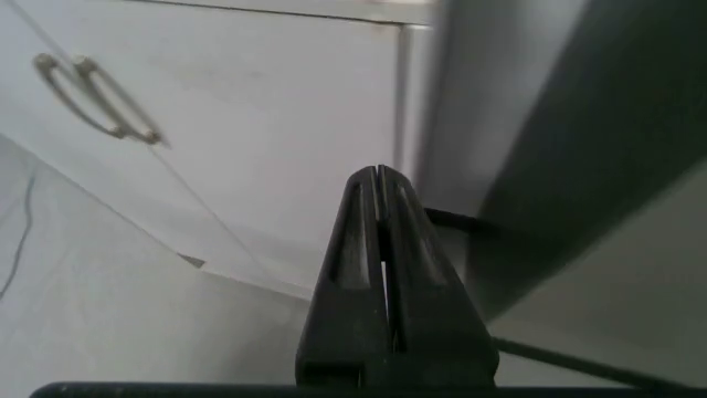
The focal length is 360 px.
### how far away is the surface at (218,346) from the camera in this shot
About 906 millimetres

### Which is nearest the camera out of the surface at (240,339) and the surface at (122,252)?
The surface at (240,339)

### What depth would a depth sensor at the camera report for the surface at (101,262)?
About 1081 millimetres

